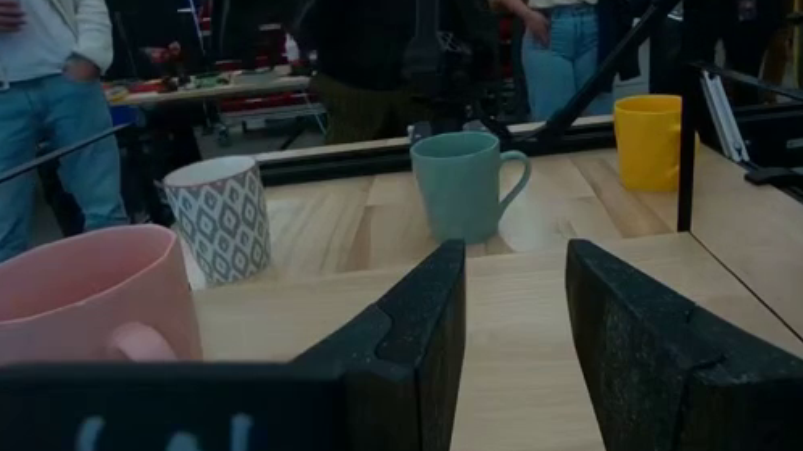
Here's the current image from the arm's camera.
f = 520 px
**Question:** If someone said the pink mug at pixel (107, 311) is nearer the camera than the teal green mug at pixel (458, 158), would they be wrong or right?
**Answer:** right

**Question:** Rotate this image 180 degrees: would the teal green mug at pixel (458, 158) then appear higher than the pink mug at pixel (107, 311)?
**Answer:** no

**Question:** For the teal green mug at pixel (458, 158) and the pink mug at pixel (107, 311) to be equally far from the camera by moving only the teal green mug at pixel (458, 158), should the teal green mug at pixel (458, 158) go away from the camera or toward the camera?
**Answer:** toward the camera

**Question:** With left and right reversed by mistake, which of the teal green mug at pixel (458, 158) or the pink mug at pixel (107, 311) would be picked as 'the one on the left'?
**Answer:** the teal green mug

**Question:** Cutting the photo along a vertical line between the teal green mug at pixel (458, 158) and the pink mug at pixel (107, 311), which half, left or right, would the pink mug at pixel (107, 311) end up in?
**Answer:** left

